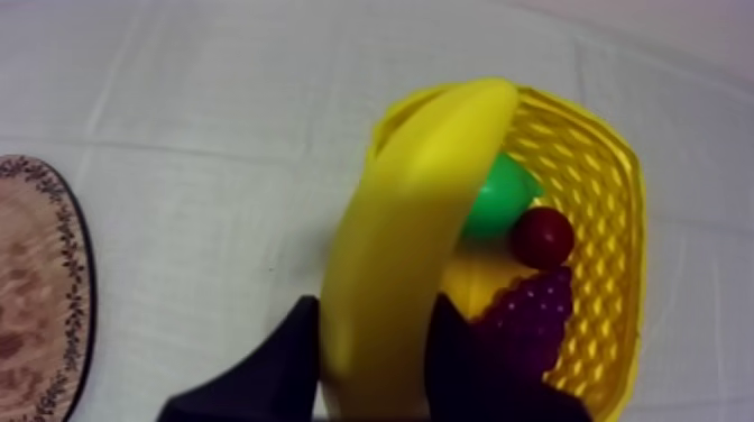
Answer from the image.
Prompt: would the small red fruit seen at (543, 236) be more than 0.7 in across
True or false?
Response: True

